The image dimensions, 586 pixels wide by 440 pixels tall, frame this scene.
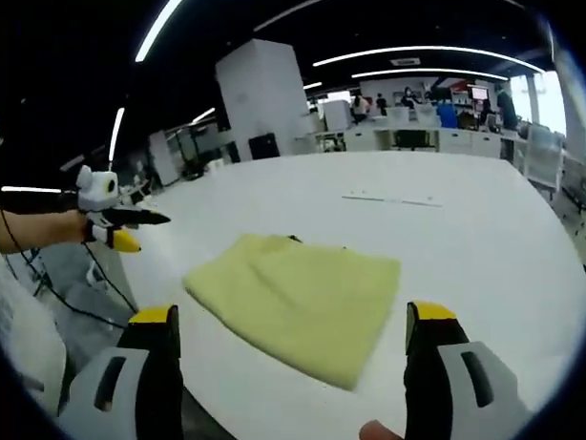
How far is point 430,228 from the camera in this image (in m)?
0.346

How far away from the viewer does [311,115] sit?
2.482 m

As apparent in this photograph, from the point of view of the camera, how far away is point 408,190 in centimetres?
51.7

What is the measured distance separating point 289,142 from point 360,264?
3.028 m

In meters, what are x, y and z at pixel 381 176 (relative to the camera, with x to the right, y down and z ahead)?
(0.312, -0.155, 0.657)

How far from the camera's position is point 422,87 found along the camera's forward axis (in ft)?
15.940

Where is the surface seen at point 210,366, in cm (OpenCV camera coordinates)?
(-11.0, 19.6, 20.2)

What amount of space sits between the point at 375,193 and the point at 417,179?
0.177 meters

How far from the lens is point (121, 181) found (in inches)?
187.40

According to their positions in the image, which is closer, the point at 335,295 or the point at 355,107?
the point at 335,295

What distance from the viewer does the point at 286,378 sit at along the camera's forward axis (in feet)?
0.587

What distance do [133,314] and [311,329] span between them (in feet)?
1.253

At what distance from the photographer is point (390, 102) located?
5697 millimetres

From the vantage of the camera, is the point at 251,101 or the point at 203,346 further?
the point at 251,101

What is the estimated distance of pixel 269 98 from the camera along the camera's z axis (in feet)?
8.587

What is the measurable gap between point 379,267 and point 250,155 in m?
3.369

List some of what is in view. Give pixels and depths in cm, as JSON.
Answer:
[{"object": "large white block", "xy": [265, 94], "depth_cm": 259.5}]

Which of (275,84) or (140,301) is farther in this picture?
(275,84)
